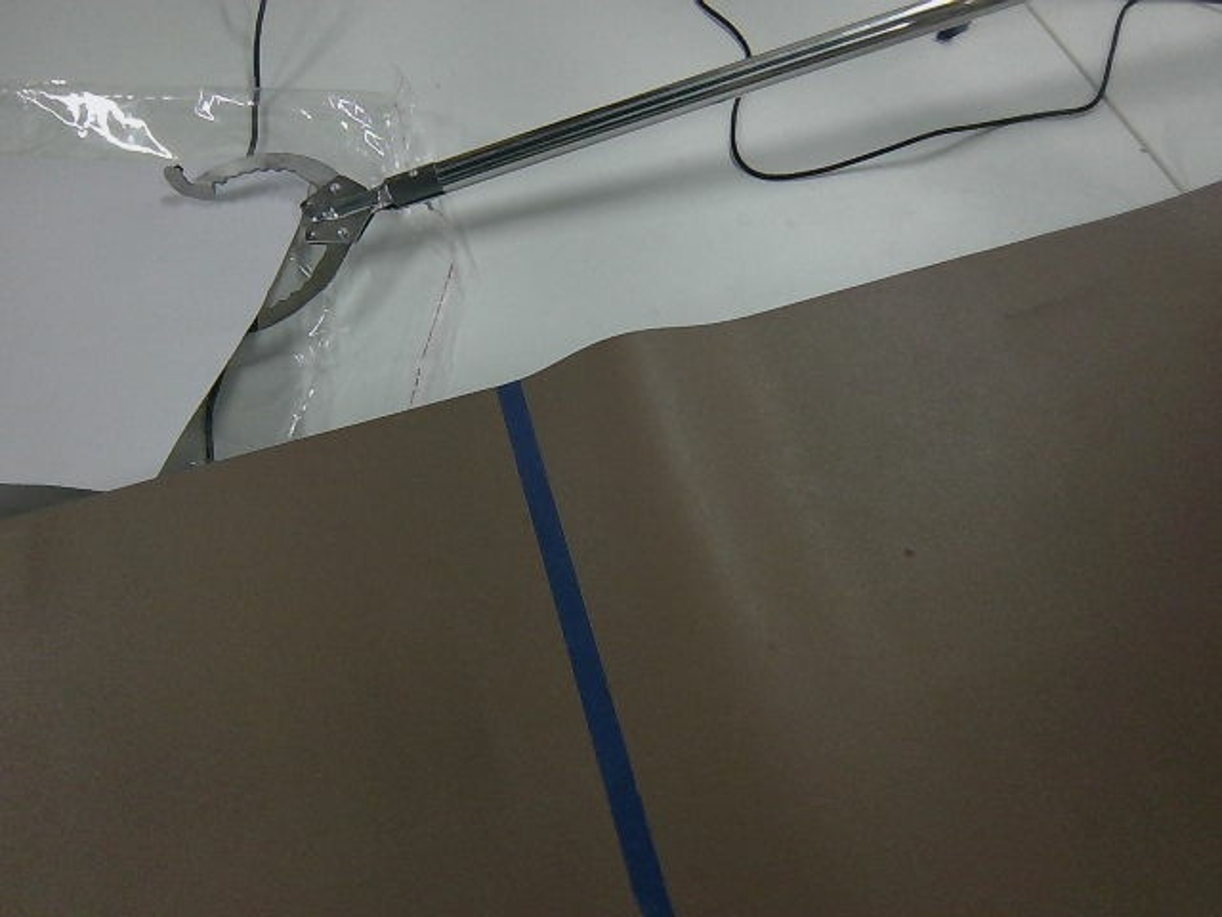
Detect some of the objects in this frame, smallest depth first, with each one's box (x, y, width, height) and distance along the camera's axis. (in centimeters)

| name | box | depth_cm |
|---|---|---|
| blue tape strip | [498, 382, 176, 535] | 27.7 |
| white paper sheet | [0, 157, 304, 332] | 49.8 |
| clear plastic sheet | [0, 82, 464, 376] | 50.5 |
| metal reacher grabber | [166, 0, 854, 329] | 52.2 |

